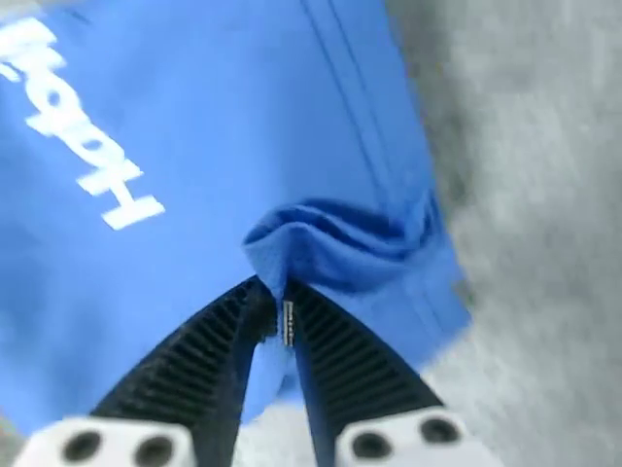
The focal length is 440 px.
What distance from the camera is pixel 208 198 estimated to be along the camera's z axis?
0.14m

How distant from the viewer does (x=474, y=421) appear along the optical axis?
192mm

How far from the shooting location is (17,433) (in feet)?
0.70

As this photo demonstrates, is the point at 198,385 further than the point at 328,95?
No

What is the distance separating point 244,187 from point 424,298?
0.07 meters

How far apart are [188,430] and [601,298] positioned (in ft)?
0.50

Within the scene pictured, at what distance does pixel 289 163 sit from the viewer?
0.13 m

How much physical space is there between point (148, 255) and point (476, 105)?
118 mm

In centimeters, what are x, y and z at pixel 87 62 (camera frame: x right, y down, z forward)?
(-6.2, -4.7, 12.6)

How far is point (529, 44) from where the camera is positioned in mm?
126

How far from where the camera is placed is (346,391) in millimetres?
89

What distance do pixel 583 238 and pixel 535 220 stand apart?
0.02m

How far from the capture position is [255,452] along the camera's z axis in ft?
0.70

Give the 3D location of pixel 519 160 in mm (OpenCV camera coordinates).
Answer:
(68, -21, 140)

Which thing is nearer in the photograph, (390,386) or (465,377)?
(390,386)

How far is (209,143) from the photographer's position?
0.430 feet

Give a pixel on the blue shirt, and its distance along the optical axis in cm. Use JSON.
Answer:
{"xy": [176, 146], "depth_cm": 13.3}

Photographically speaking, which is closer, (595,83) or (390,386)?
(390,386)
